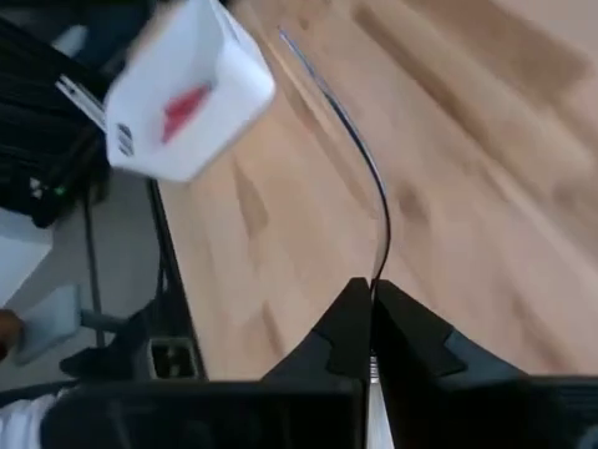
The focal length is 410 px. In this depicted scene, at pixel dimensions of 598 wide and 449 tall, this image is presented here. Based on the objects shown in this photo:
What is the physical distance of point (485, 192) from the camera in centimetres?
27.0

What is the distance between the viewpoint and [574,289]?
0.219m

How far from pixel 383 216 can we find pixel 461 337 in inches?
9.94

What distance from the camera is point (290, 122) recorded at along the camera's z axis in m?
0.421

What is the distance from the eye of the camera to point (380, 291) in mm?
94

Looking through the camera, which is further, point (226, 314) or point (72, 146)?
point (72, 146)

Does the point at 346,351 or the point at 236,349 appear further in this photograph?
the point at 236,349

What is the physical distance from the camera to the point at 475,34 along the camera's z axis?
0.310 meters

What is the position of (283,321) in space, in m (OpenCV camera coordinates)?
(-0.013, 0.083, 0.351)

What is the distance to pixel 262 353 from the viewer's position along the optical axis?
35.6 centimetres

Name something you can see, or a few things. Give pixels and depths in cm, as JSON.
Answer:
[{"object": "white-handled fork", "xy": [369, 165], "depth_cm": 34.0}]

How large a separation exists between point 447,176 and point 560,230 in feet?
0.282

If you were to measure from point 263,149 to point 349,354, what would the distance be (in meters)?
0.388

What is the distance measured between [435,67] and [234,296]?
275 mm

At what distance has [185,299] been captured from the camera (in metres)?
0.446

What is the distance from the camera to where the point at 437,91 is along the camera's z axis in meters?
0.318

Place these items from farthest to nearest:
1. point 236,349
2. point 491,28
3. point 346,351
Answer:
point 236,349 → point 491,28 → point 346,351

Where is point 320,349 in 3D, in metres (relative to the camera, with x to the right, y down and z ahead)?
(0.004, 0.021, 0.066)
